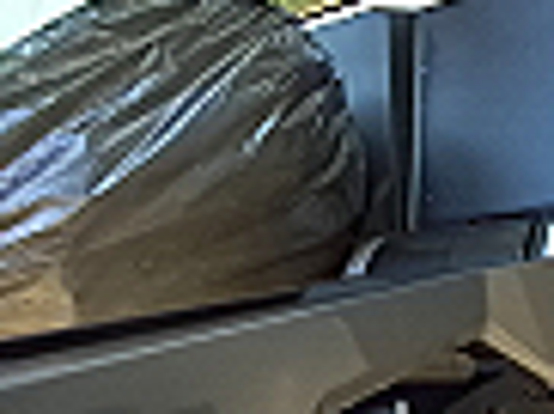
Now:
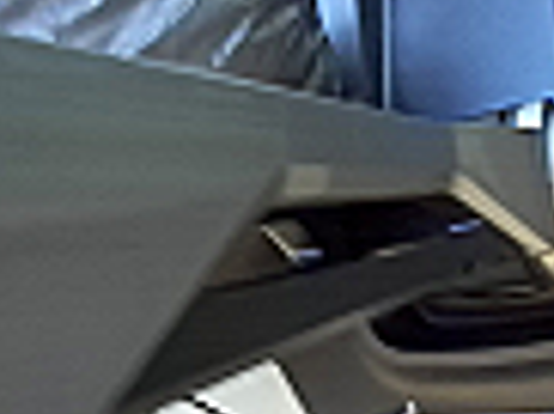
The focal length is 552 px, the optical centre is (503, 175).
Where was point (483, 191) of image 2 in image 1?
[512, 337]
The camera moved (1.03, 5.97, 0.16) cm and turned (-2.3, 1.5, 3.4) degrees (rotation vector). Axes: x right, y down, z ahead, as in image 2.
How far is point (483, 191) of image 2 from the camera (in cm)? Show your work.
Same point in image 1: (512, 337)
Lens distortion: small
With the camera's turn undone = (512, 337) rotated by (2.3, -1.5, -3.4) degrees = (506, 313)
Parallax in y = 313 - 191 = 122 px
Pixels from centre = 313 - 175 = 138 px
Depth = (focal length × move down - pixels from centre × move ahead) / parallax = (552 × 5.97 - 138 × 0.16) / 122 = (3295.44 - 22.08) / 122 = 3273.36 / 122 = 26.8 cm
